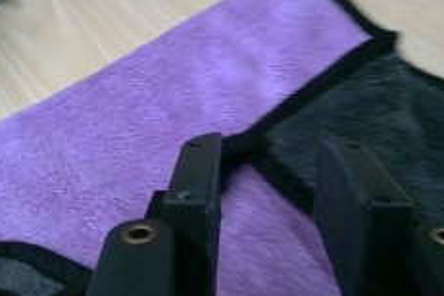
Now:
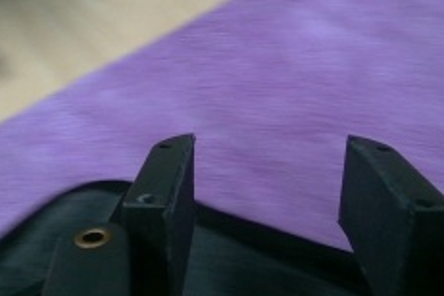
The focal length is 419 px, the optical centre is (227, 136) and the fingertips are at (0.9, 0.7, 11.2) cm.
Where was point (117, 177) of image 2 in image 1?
[14, 238]
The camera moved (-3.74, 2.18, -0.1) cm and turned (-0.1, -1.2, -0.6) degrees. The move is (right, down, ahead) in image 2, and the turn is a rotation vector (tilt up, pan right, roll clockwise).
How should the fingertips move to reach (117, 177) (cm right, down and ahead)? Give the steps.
Same point in image 1: (14, 238)
Lens distortion: small
With the camera's turn undone = (14, 238) rotated by (0.1, 1.2, 0.6) degrees = (24, 234)
Disparity in x = 24 - 117 = -93 px
Pixels from centre = 24 - 227 = -203 px
Depth = (focal length * move right - pixels from centre * move ahead) / disparity = (419 * (-3.74) - (-203) * (-0.1)) / (-93) = (-1567.06 - 20.3) / (-93) = -1587.36 / (-93) = 17.1 cm
Right of the camera = (x - centre x) * depth / focal length = (117 - 227) * 17.1 / 419 = -4.5 cm
Down from the camera = (y - centre y) * depth / focal length = (177 - 136) * 17.1 / 419 = 1.7 cm
Offset = (right, down, depth) - fingertips = (-4.5, 1.7, 17.1) - (0.9, 0.7, 11.2) = (-5.4, 1.0, 5.9) cm
Between the fingers? no
